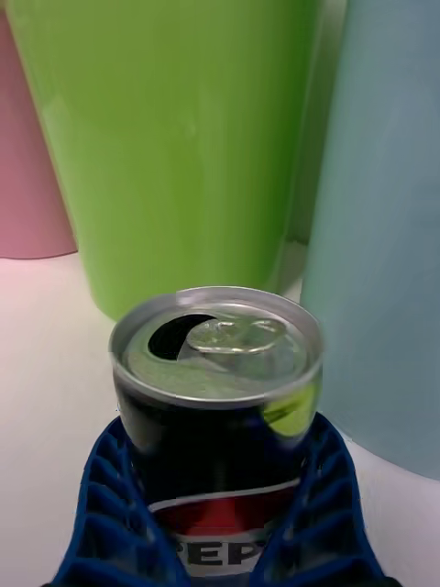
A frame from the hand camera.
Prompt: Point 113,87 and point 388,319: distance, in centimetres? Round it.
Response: 14 cm

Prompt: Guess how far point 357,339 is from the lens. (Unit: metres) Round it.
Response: 0.15 m

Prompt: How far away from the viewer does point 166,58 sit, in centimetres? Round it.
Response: 13 cm

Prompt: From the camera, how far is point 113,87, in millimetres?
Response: 142 mm

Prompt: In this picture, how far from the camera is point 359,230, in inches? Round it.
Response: 5 in

